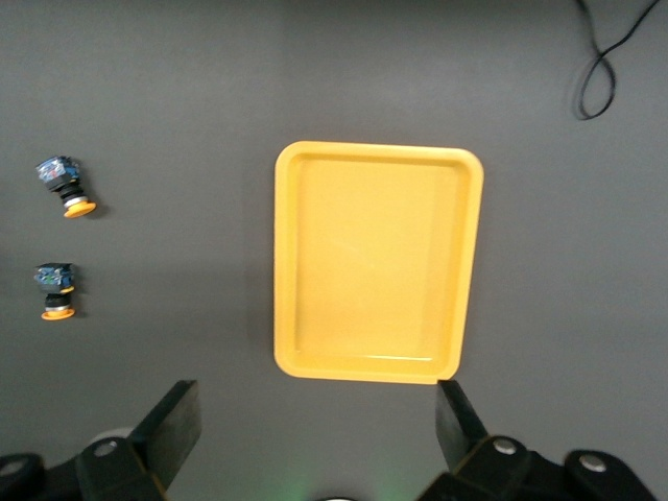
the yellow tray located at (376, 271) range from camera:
57.2 cm.
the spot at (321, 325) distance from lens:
59.5 cm.
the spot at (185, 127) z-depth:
53.7 cm.
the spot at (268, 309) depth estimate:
59.5 cm.
